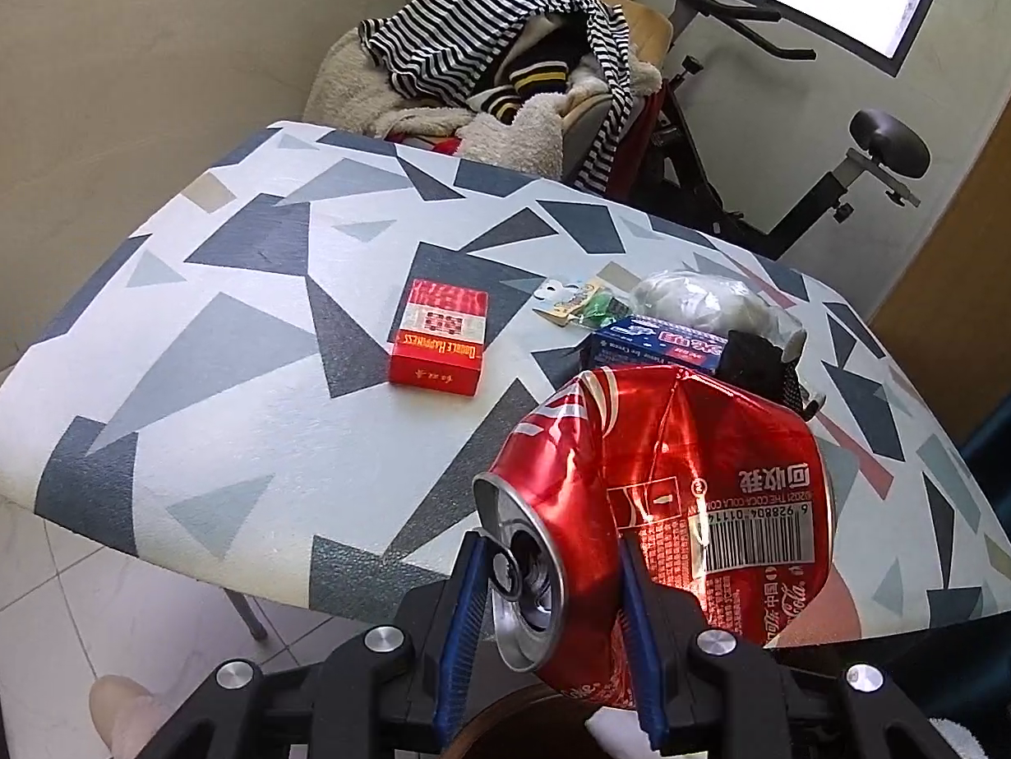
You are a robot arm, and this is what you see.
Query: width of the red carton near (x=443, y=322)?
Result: 5.5cm
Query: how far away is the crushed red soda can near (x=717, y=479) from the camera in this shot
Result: 13.3cm
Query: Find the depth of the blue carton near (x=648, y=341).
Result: 31.8cm
